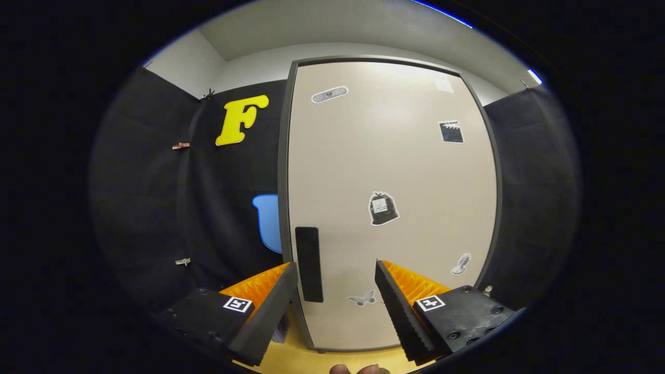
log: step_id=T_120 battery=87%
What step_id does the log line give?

T_120

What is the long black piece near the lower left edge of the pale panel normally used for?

It is a handle, normally used for pulling the door open or shut.

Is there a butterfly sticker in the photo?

Yes, there is.

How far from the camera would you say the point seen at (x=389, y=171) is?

23.9 centimeters.

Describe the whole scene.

A fisheye view shows a two-jawed gripper with orange inner parts in front of a pale beige door covered with several grey and black stickers. Dark fabric hangs on both sides, with a yellow letter F and a blue shape on the left. Pale walls and a ceiling are visible above.

